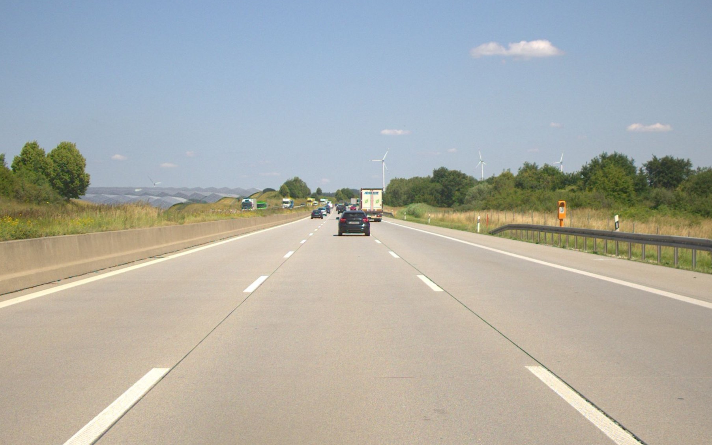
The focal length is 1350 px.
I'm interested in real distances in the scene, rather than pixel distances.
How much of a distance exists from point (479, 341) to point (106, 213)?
2314 centimetres

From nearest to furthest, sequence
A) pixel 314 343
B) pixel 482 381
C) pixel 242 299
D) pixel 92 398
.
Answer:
1. pixel 92 398
2. pixel 482 381
3. pixel 314 343
4. pixel 242 299

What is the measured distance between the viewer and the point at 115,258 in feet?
110

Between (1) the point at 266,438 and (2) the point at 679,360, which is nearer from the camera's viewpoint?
(1) the point at 266,438

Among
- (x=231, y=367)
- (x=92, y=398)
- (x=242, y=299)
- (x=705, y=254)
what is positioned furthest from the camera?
(x=705, y=254)

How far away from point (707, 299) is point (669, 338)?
6.93 meters

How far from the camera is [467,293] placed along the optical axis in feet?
77.5

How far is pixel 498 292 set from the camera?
78.8 ft

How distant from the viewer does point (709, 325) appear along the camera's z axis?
57.1ft

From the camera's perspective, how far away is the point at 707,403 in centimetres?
1047

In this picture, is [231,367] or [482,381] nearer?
[482,381]

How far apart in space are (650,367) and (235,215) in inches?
2358

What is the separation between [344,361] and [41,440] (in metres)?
4.84

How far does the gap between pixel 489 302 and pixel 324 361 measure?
8405 mm

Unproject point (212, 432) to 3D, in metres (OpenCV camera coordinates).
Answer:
(-0.96, 1.40, 9.11)

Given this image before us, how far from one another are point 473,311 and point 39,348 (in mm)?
7150

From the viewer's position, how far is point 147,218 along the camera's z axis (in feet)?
135

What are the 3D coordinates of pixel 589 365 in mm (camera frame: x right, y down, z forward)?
(2258, 1365, 13053)

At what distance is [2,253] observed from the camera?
2324 cm

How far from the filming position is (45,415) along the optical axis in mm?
9779

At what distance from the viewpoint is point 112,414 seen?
9.84 metres

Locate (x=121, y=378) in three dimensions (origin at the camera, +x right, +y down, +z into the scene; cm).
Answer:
(-207, 136, 1193)

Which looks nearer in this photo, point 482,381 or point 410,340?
point 482,381
